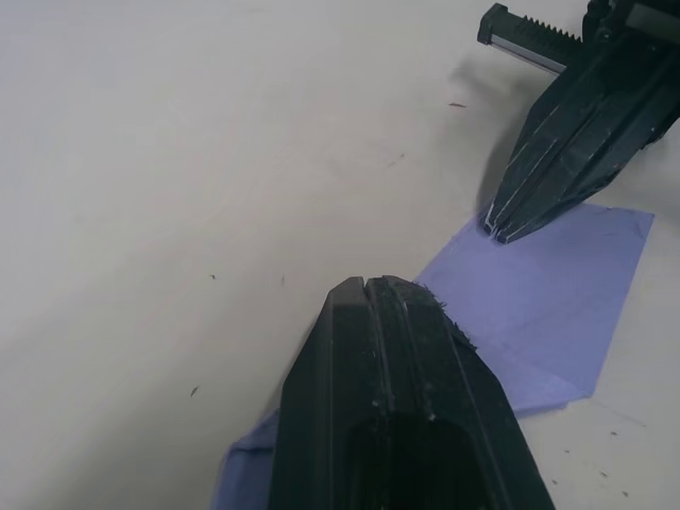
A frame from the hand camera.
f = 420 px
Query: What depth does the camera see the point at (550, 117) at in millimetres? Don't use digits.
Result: One hundred fourteen millimetres.
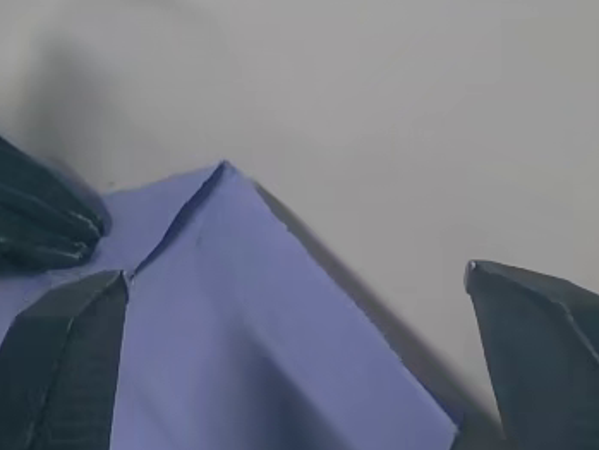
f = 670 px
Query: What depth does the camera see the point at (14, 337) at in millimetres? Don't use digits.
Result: Seventy-three millimetres.
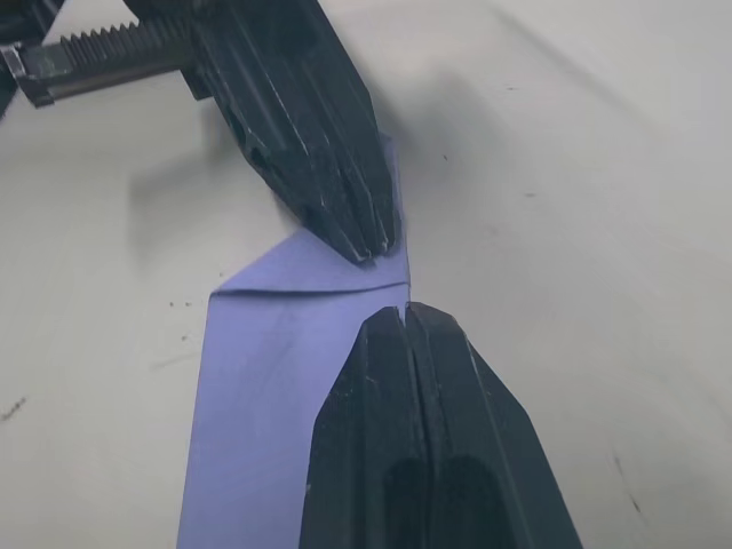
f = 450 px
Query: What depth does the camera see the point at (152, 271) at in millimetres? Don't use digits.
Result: One hundred twenty-two millimetres.
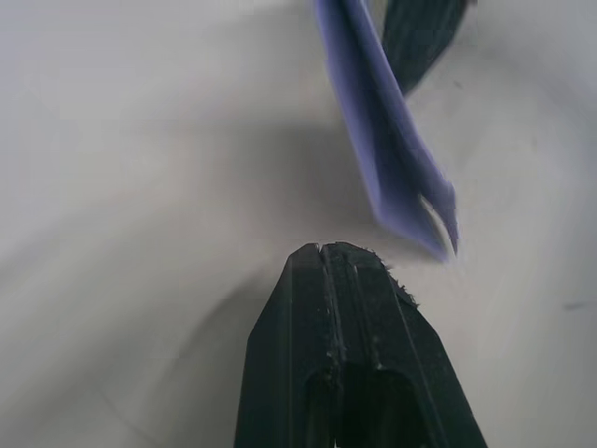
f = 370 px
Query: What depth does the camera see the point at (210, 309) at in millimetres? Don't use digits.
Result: One hundred four millimetres.
